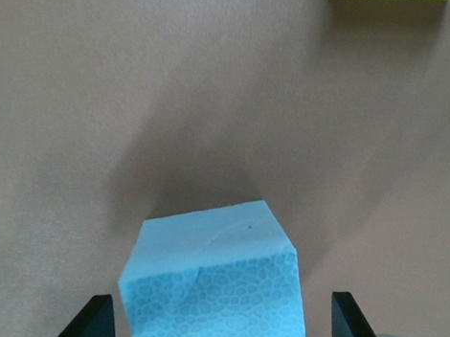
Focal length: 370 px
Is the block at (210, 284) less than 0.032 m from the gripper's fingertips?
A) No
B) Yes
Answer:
A
